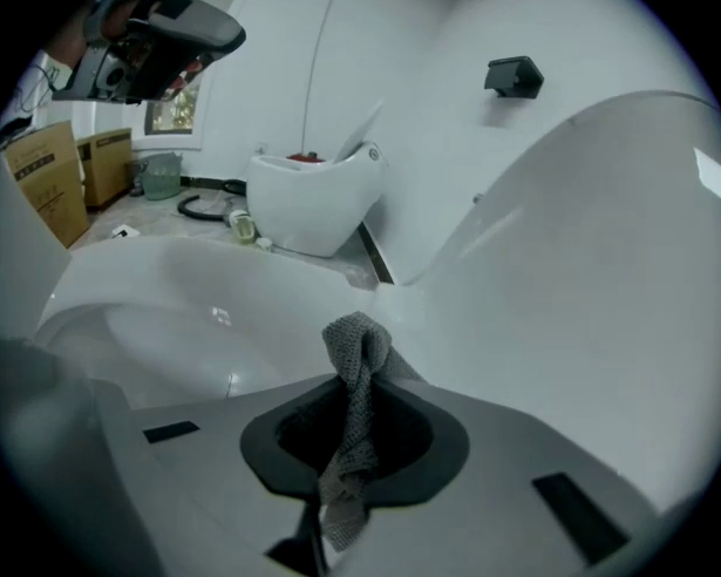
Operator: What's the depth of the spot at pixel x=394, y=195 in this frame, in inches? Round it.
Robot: around 42 in
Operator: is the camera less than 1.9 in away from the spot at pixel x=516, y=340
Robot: no
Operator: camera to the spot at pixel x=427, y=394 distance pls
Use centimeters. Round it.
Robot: around 7 cm
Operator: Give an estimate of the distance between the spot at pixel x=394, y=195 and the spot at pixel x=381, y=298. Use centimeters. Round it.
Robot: around 108 cm
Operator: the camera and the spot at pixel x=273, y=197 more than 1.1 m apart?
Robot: no
